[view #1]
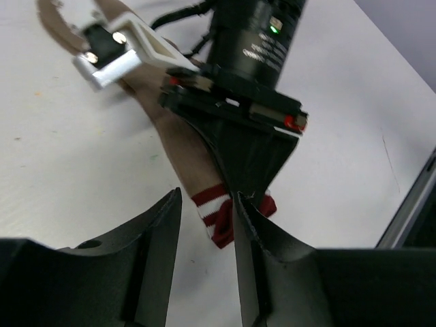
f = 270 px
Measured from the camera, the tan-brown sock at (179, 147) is 10 inches away.
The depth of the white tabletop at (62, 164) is 8 inches.
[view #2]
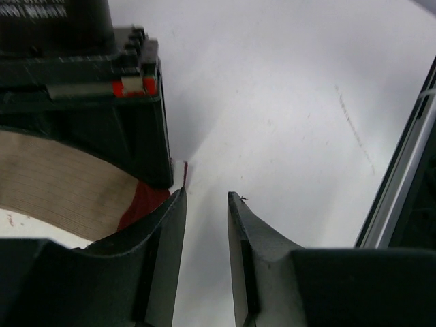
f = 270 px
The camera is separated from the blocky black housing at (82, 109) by 5 inches.
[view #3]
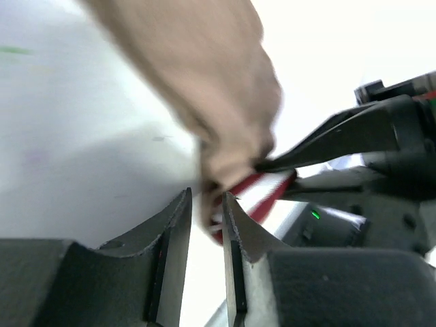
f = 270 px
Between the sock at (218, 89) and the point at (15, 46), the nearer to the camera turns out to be the point at (15, 46).
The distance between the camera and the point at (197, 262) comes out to 7 inches.
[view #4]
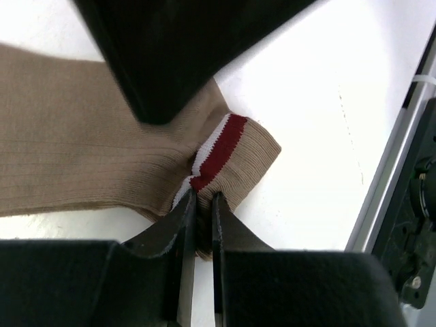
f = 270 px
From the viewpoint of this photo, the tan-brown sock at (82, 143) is 5 inches away.
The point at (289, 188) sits 8 inches from the camera.
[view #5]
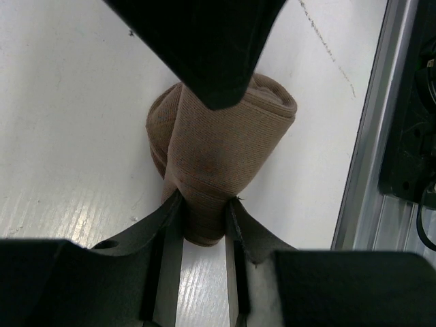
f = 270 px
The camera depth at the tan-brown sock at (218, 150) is 5 inches.
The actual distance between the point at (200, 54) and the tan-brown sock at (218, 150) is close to 2 inches.
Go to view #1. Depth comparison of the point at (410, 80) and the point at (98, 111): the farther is the point at (410, 80).
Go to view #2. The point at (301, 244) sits 9 inches from the camera.
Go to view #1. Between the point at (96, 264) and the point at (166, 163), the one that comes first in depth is the point at (96, 264).
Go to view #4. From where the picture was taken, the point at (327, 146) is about 8 inches away.
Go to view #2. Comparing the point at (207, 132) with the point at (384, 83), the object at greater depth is the point at (384, 83).
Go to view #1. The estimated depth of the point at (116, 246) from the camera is 3 inches.
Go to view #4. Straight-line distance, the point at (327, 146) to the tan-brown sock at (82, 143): 7 inches.
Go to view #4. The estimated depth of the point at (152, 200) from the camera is 6 inches.
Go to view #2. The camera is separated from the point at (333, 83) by 11 inches.
